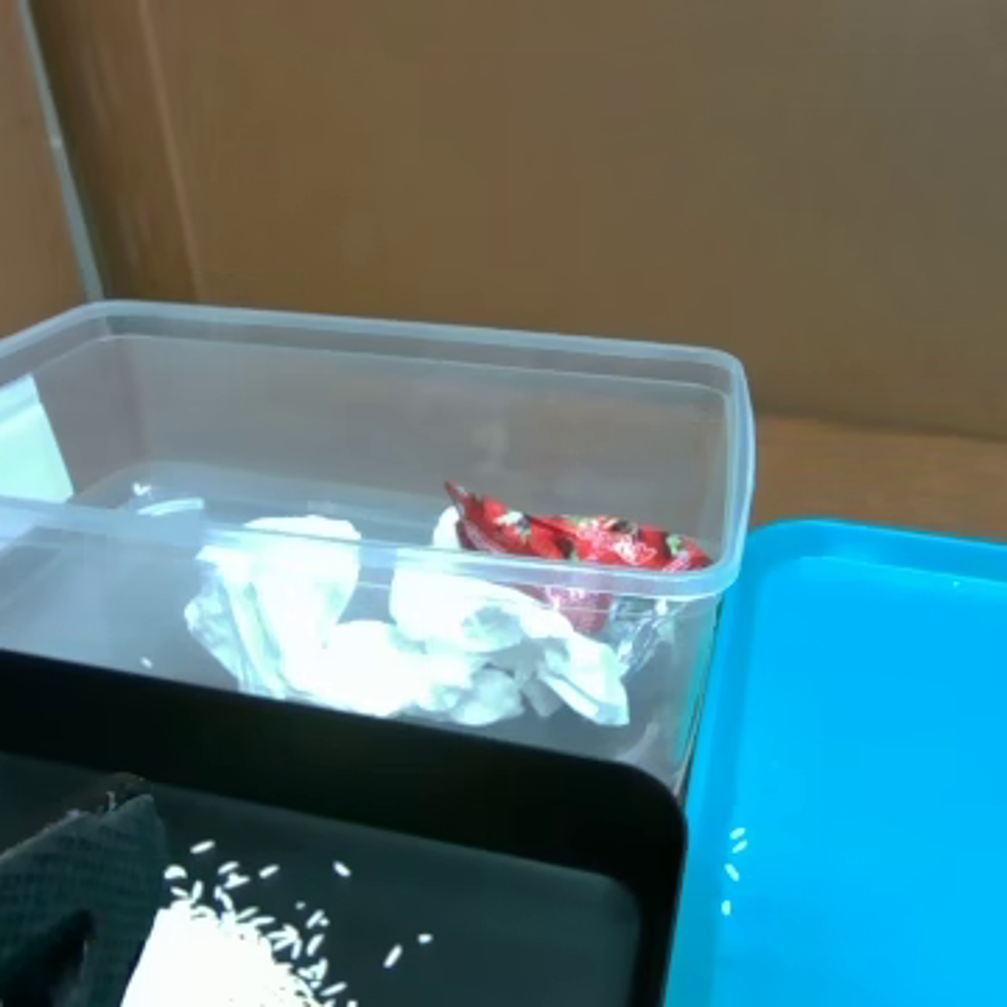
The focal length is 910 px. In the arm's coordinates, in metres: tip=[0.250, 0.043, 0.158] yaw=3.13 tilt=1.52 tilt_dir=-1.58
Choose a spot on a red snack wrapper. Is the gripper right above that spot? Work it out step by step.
Red snack wrapper: pixel (496, 530)
Going straight down, the gripper lands: below the picture
Offset right in the picture ~ -0.035 m
Offset up in the picture ~ 0.244 m
Picture right, in the arm's axes = (cos(yaw), sin(yaw)) = (cos(3.13), sin(3.13)) = (-1.000, 0.012)
Picture up, in the arm's axes = (-sin(yaw), cos(yaw)) = (-0.012, -1.000)
Move = offset right * picture right + offset up * picture up = -0.035 * (-1.000, 0.012) + 0.244 * (-0.012, -1.000) = (0.032, -0.244) m
Goal = tip + move = (0.250, 0.043) + (0.032, -0.244) = (0.282, -0.201) m
Length of the move = sqrt(0.032**2 + (-0.244)**2) = 0.246 m
Lined up (within 0.02 m)? 0.246 >= 0.02, so no
